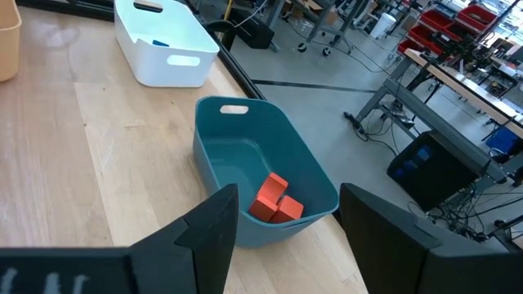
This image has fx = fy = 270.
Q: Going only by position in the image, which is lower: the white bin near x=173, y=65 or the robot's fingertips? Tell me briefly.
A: In the image, the robot's fingertips appear lower than the white bin near x=173, y=65.
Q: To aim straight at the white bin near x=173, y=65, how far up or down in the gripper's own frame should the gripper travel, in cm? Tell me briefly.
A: Looks like 3.2 cm up.
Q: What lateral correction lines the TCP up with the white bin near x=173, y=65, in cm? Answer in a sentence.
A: My estimate is 15.5 cm left.
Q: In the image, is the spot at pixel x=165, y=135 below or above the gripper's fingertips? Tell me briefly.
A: In the image, the spot at pixel x=165, y=135 is above the gripper's fingertips.
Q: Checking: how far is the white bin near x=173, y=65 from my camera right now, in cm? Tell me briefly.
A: Somewhere near 42.7 cm.
